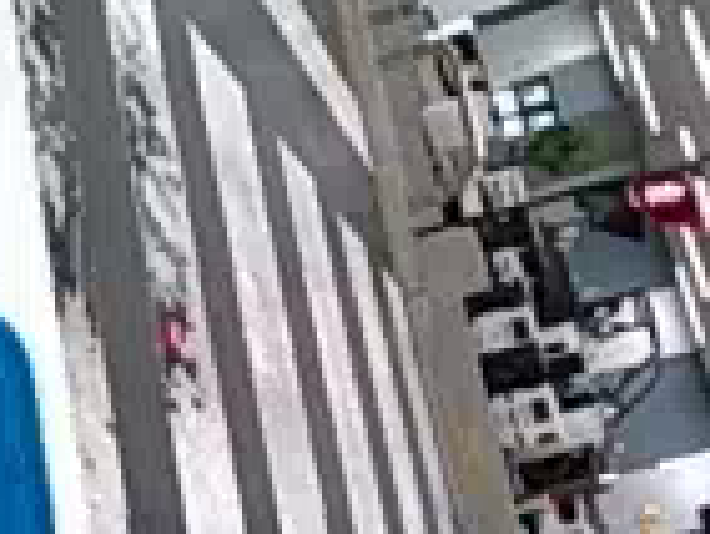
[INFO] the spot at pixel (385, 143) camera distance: 7.4 m.
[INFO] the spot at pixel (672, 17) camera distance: 8.0 m.
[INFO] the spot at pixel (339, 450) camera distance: 4.4 m.
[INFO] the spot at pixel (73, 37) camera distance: 2.9 m.
